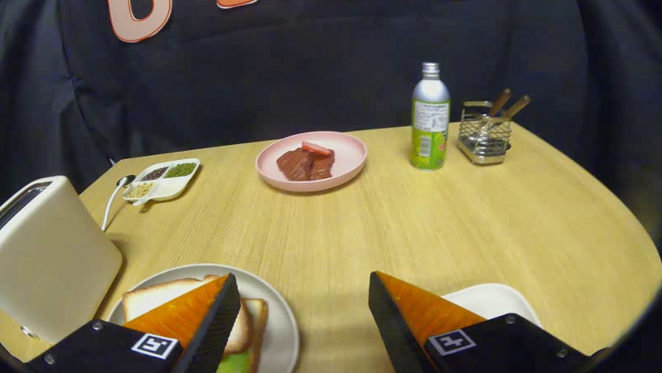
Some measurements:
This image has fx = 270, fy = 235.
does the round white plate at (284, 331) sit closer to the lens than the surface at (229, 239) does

yes

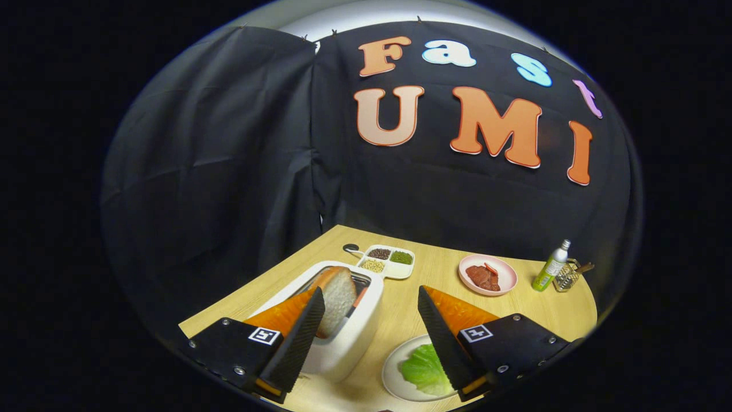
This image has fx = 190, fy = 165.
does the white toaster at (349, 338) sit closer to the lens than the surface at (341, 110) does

yes

